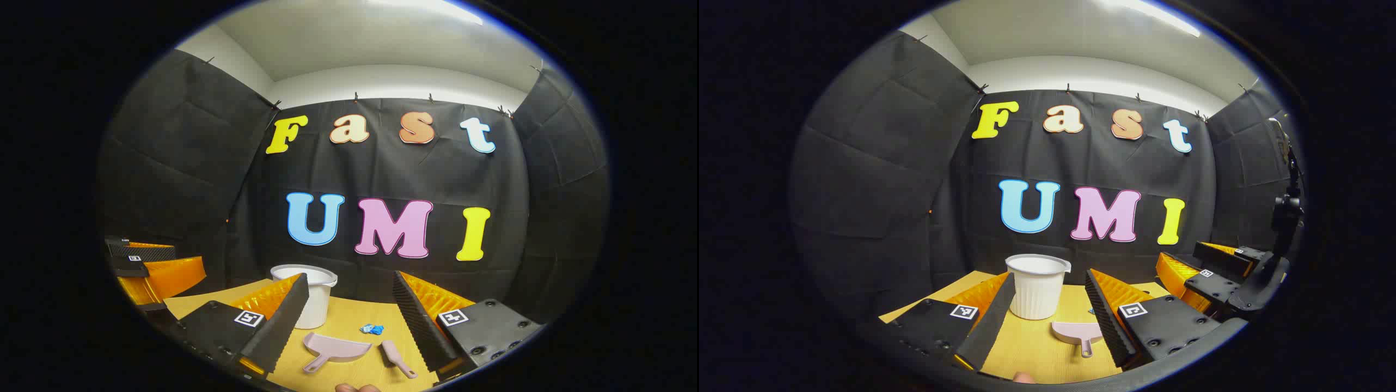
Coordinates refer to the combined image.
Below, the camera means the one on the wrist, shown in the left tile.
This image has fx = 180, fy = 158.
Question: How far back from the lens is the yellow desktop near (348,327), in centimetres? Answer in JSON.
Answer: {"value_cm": 50.6}

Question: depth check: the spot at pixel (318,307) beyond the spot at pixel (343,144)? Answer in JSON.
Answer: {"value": false}

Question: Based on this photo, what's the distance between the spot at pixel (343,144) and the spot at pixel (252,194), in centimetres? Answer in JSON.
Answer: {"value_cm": 74.2}

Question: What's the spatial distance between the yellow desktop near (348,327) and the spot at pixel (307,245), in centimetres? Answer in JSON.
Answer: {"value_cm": 56.1}

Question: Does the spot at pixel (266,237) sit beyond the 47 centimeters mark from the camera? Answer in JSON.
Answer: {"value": true}

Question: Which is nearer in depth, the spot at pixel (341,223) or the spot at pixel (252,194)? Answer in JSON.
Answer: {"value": "spot at pixel (341,223)"}

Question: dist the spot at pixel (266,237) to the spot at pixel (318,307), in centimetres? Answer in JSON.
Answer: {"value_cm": 69.2}

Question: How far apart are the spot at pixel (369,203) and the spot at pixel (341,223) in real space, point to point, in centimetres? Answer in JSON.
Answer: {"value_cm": 19.2}

